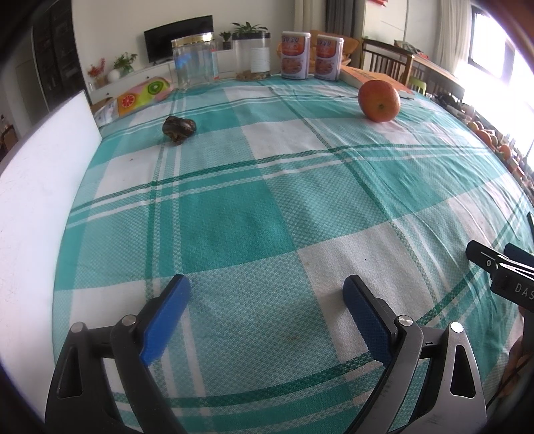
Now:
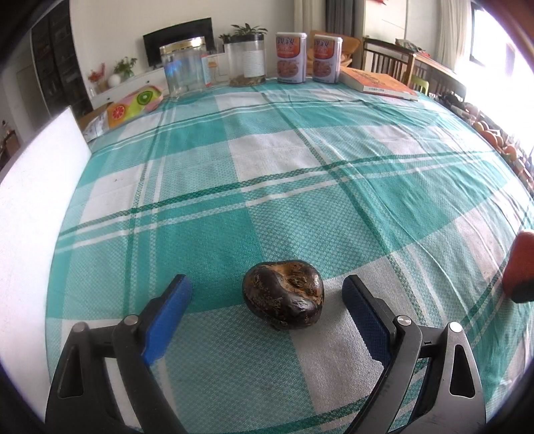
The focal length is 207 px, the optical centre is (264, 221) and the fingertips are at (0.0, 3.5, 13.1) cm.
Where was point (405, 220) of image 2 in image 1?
[402, 195]
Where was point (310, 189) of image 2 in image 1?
[319, 166]
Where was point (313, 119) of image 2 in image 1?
[317, 111]
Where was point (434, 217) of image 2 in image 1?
[428, 196]
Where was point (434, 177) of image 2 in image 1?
[428, 164]
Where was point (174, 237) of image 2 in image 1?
[197, 204]
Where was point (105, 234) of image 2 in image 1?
[123, 205]
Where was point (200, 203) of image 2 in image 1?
[220, 176]
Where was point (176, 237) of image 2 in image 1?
[199, 204]
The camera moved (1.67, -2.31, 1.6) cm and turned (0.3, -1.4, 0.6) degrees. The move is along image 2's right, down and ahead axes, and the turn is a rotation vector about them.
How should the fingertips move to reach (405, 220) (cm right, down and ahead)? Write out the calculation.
Same point in image 1: (402, 195)
Lens distortion: too large to triangulate
Depth ≈ 13.8 cm
Right of the camera ≈ 11.4 cm
Down from the camera ≈ -0.1 cm
Offset = (right, down, depth) − fingertips = (11.4, -0.1, 13.8) − (0.0, 3.5, 13.1) = (11.4, -3.6, 0.7) cm
Between the fingers? no
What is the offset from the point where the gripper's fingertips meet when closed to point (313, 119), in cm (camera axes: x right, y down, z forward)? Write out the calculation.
Same point in image 1: (317, 111)
Lens distortion: too large to triangulate
Depth ≈ 24.3 cm
Right of the camera ≈ 6.5 cm
Down from the camera ≈ -13.5 cm
Offset = (right, down, depth) − fingertips = (6.5, -13.5, 24.3) − (0.0, 3.5, 13.1) = (6.5, -17.0, 11.2) cm
Between the fingers? no
